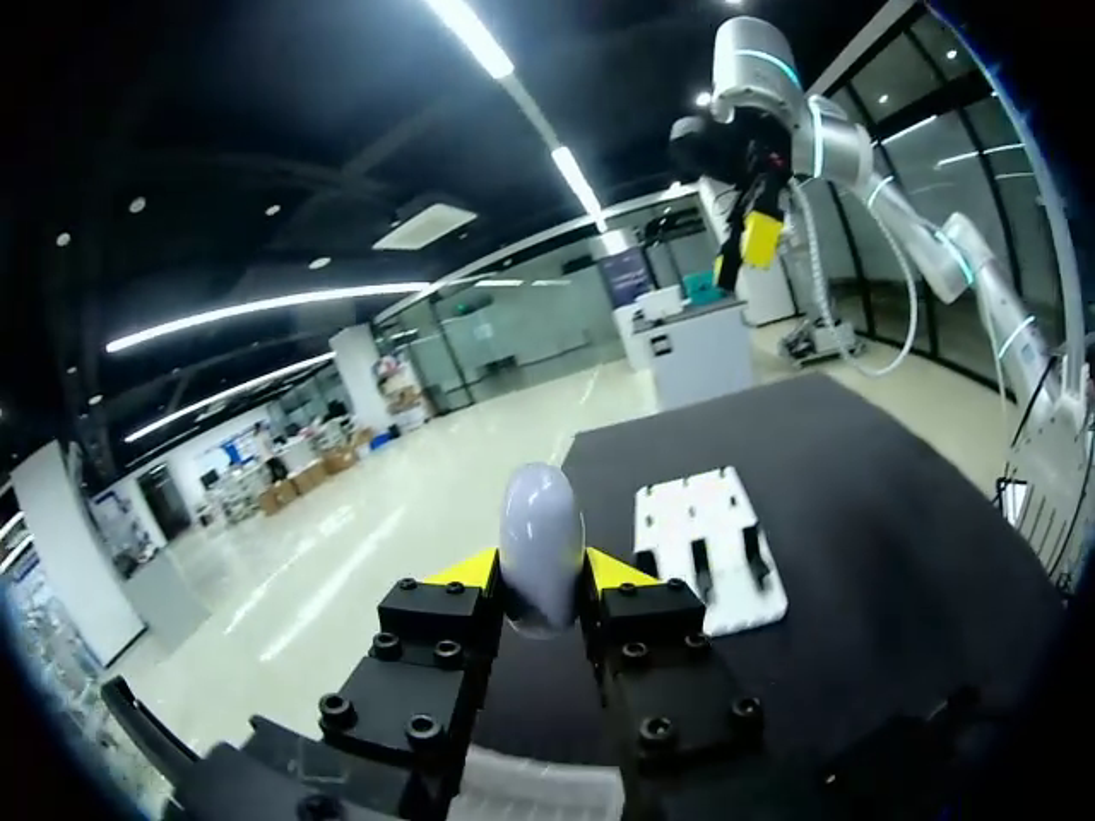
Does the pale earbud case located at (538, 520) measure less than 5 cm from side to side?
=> Yes.
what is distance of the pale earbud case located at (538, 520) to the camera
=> The camera is 0.102 m from the pale earbud case located at (538, 520).
